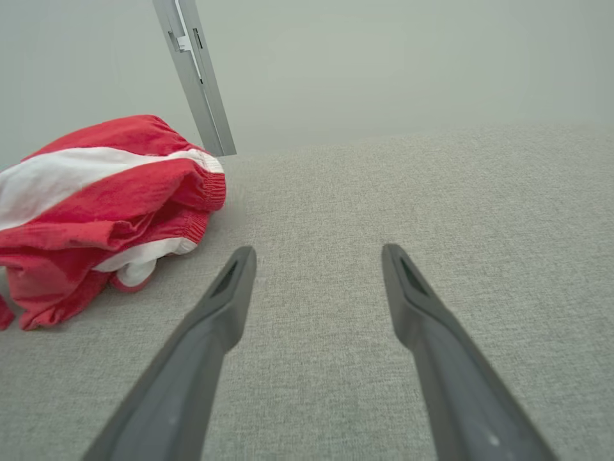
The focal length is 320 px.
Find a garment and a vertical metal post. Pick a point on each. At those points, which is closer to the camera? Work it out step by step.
Garment: pixel (103, 203), depth ≈ 18.9 cm
Vertical metal post: pixel (183, 53), depth ≈ 61.9 cm
Depths: 18.9 < 61.9
Answer: garment
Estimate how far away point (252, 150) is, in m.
0.737
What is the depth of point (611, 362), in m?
0.153
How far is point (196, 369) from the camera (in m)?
0.066
